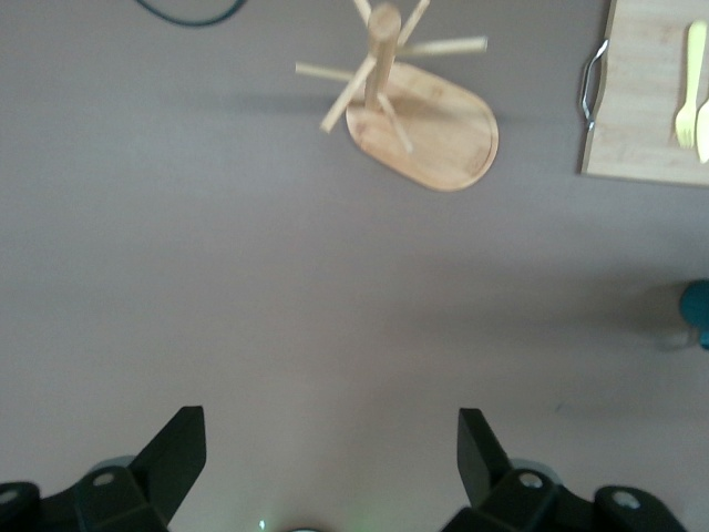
If you measured from the camera, how much farther would the surface at (441, 63) be than the surface at (617, 495) (inches)?
Answer:
19.4 inches
Camera-to-surface at (37, 385) range (inches)?
Answer:
26.2 inches
Quick check: how far is the surface at (332, 239) from the surface at (197, 119) (inches)?
Answer:
10.0 inches
